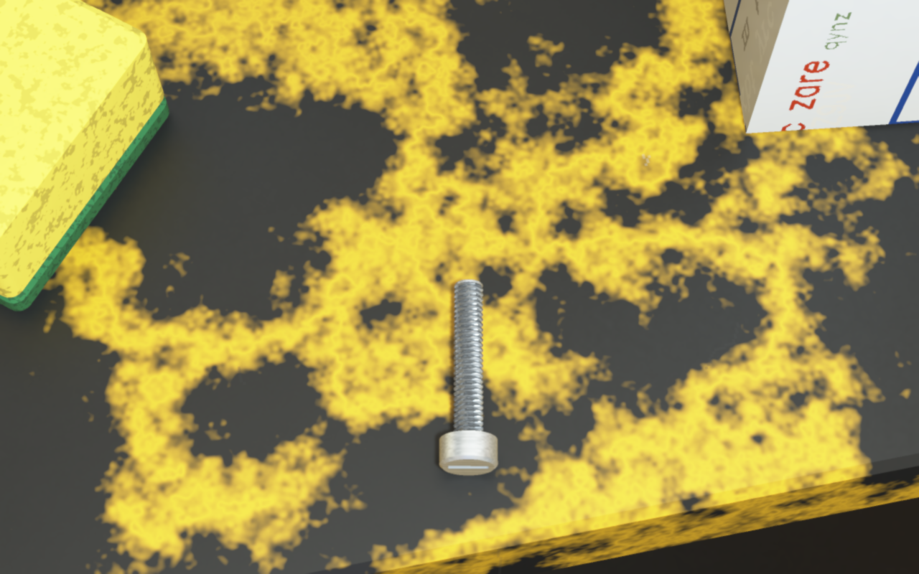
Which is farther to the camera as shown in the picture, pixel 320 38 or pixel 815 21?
pixel 320 38

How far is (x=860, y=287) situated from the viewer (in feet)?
1.105

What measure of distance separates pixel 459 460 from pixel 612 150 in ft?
0.267

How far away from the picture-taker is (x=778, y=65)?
1.070 ft

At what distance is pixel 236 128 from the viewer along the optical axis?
13.87 inches

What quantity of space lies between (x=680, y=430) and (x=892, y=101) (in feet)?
0.280

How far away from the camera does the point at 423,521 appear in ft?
1.037

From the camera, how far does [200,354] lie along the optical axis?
0.330 meters

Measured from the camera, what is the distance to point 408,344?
33.1cm

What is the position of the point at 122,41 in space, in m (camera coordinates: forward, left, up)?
(0.324, 0.068, 0.049)

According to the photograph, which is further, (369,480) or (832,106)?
(832,106)

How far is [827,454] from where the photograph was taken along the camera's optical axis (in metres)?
0.322

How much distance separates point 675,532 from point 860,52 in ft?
0.343

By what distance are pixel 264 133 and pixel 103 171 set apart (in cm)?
3.7

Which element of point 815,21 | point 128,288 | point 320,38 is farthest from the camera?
point 320,38

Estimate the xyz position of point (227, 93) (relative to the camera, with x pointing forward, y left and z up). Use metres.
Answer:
(0.356, 0.051, 0.043)

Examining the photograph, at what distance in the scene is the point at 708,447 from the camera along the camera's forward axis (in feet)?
1.057

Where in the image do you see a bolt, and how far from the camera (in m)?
[468,433], 0.311 m
